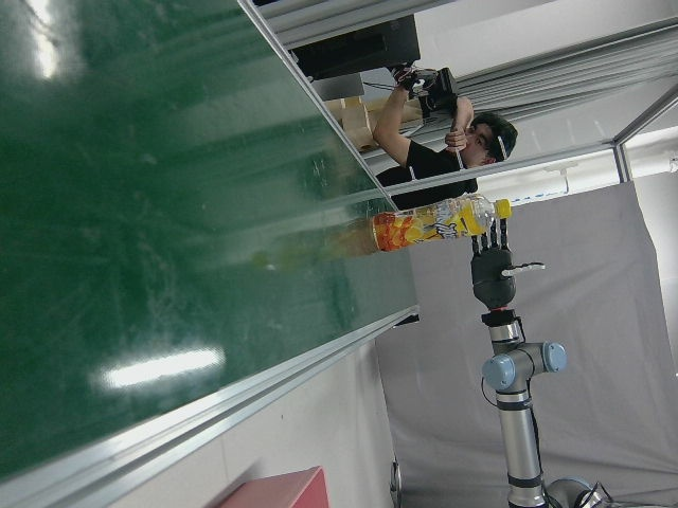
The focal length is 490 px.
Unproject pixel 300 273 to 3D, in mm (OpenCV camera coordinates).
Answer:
(-31, 15, 380)

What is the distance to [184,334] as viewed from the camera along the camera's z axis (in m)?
0.20

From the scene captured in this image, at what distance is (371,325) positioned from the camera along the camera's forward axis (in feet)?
2.21

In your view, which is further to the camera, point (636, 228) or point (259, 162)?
point (636, 228)

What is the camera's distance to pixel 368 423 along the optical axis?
1.40 m

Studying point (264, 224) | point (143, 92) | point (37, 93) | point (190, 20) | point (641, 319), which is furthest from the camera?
point (641, 319)

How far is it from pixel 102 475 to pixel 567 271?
1678 mm

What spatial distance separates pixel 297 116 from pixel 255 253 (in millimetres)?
214

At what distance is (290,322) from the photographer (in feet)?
1.11

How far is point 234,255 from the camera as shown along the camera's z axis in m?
0.27

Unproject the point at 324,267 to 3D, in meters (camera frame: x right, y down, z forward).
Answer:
(-0.015, 0.013, 0.455)

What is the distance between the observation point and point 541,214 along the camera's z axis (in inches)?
64.66

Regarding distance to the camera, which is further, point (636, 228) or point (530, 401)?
point (636, 228)

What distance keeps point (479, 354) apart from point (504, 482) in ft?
1.38

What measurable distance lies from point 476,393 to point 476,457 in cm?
21.2

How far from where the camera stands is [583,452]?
5.135 feet

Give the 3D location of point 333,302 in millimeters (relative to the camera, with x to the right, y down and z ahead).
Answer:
(-7, 46, 464)

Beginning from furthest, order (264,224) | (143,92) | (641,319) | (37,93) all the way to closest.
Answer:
(641,319), (264,224), (143,92), (37,93)

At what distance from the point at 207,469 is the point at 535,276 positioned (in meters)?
1.35

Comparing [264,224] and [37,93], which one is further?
[264,224]

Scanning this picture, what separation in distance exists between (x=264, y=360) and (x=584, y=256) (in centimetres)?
157.1

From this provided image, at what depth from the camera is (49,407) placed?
0.452 ft

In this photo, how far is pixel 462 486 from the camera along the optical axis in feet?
5.36
